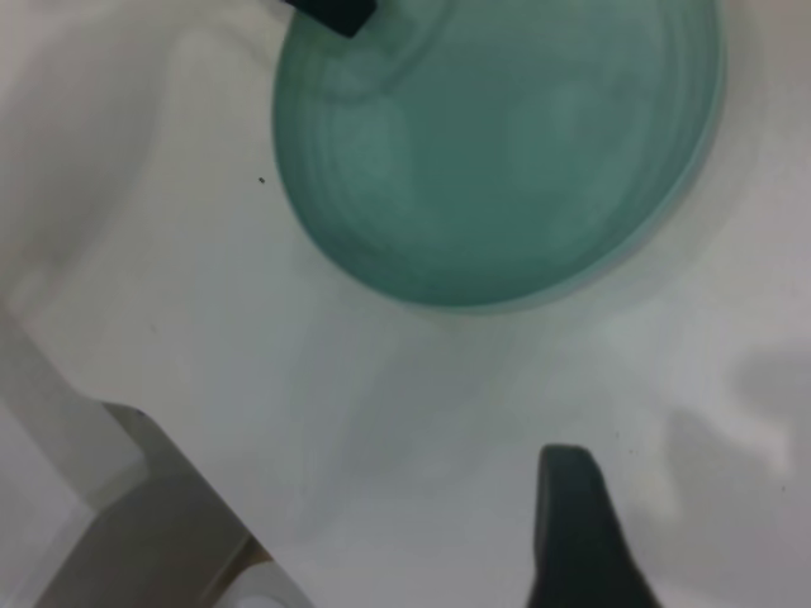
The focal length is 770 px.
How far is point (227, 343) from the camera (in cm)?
39.1
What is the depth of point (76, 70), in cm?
46.1
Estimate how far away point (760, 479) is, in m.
0.29
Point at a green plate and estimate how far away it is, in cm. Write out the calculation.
Pixel: (477, 148)
Endpoints: (276, 153), (702, 153)
Apparent size = 702 - 276 = 426 px
Real size ≈ 18.6 cm
Distance = focal length * real size / apparent size = 770 * 18.6 / 426 = 33.6 cm
